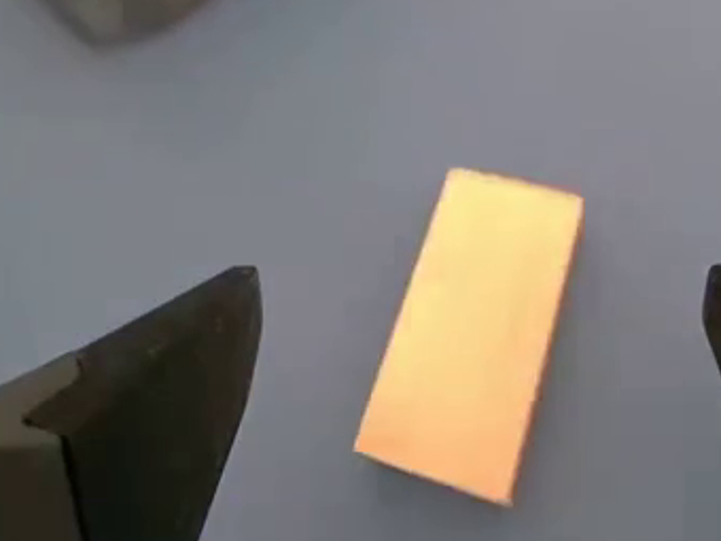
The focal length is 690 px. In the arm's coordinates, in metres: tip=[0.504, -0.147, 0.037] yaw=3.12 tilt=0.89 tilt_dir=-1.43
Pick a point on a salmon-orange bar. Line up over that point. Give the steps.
Salmon-orange bar: pixel (473, 334)
Spot straight below the gripper: (492, 336)
Error right in the image ~ -0.003 m
Error up in the image ~ 0.000 m
Image right, in the arm's axes = (cos(yaw), sin(yaw)) = (cos(3.12), sin(3.12)) = (-1.000, 0.022)
Image up, in the arm's axes = (-sin(yaw), cos(yaw)) = (-0.022, -1.000)
Move = error right * image right + error up * image up = -0.003 * (-1.000, 0.022) + 0.000 * (-0.022, -1.000) = (0.003, 0.000) m
Target = tip + move = (0.504, -0.147) + (0.003, 0.000) = (0.507, -0.147) m
Distance to move = sqrt(0.003**2 + 0.000**2) = 0.003 m
Lined up before the move (within 0.02 m)? 0.003 < 0.02, so yes
